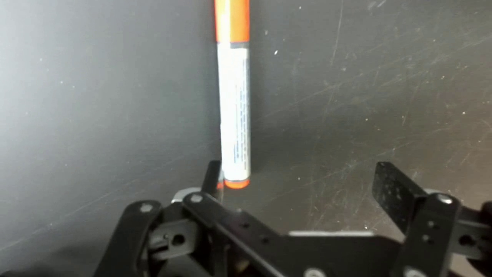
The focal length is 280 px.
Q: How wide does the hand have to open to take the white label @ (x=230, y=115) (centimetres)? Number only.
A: 1.7
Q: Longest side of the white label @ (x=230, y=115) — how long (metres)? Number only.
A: 0.081
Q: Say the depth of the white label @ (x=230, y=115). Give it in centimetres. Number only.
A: 16.7
